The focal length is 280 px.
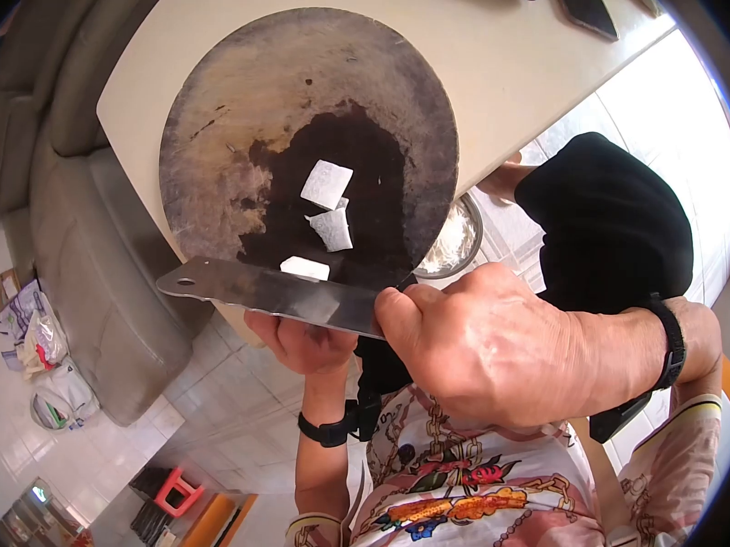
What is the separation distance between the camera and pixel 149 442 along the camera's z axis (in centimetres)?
115.4

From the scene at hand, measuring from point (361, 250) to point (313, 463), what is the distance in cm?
27.1

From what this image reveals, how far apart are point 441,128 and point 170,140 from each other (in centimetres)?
27.7

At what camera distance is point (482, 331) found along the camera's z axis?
0.108 metres

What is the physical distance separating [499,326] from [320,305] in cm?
16.2

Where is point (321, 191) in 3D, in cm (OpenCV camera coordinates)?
(-3.4, -6.5, 21.4)

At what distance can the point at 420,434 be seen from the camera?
29.6 centimetres

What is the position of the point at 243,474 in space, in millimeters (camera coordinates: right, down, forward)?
(-808, 1382, 1423)

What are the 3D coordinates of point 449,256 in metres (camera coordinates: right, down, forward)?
(0.202, -0.043, 0.650)

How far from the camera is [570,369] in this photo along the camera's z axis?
98mm

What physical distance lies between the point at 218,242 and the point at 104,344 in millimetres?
744

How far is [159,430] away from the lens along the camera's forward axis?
1.178 meters

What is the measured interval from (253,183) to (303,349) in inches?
6.01

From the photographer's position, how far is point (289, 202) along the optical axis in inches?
9.00

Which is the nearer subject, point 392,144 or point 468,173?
point 392,144

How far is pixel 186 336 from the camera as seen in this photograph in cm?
65.7

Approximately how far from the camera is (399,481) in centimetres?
21.8

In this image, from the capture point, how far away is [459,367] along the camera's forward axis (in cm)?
10.3

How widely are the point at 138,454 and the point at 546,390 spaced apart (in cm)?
227.3
